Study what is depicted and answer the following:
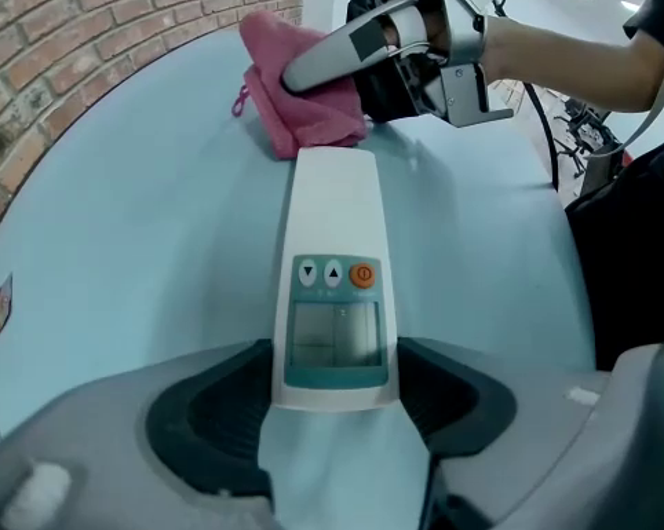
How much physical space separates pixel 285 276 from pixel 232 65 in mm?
360

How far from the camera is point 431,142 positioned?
0.568 feet

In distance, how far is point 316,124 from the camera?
5.33 inches

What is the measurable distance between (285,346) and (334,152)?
0.13 metres

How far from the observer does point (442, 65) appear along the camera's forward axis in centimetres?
9.6

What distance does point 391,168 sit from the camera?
15.4cm

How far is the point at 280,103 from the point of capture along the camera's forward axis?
0.12 m

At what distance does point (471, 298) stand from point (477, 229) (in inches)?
2.26

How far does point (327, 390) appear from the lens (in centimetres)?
8.3

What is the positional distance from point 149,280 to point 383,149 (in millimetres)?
203

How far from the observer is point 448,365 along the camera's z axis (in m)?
0.06

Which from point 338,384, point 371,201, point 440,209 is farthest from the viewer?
point 440,209

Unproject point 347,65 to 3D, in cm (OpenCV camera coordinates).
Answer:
(1.0, -13.2, 10.1)

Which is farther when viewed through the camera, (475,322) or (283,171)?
(283,171)

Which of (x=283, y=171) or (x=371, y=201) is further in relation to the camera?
(x=283, y=171)

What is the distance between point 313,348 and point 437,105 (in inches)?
7.30

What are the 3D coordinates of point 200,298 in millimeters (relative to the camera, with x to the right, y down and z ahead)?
(-75, 20, 109)

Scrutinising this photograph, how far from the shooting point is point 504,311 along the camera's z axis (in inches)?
4.69

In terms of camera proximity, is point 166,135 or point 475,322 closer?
point 475,322

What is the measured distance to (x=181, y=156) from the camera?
0.14 m

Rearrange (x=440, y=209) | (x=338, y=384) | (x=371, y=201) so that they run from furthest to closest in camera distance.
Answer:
(x=440, y=209) > (x=371, y=201) > (x=338, y=384)

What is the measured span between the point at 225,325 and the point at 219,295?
0.057 feet

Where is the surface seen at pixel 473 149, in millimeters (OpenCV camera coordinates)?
(155, -122, 179)
